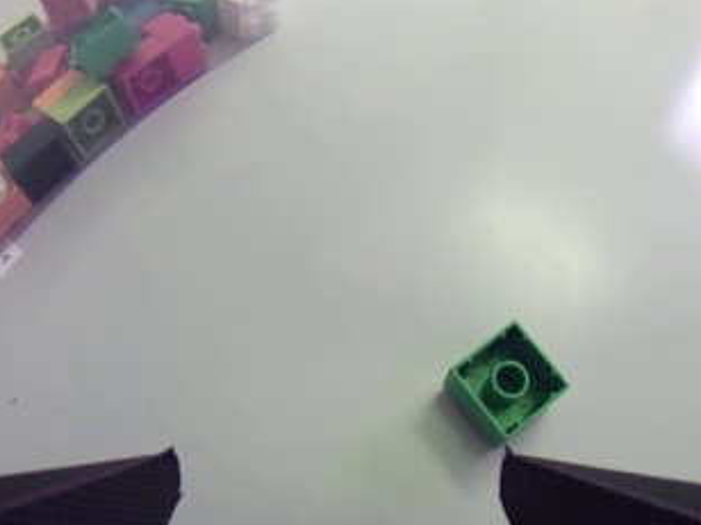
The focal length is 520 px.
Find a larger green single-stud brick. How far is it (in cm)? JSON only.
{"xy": [504, 382], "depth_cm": 17.9}
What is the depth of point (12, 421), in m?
0.197
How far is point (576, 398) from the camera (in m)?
0.187
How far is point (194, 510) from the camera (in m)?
0.180
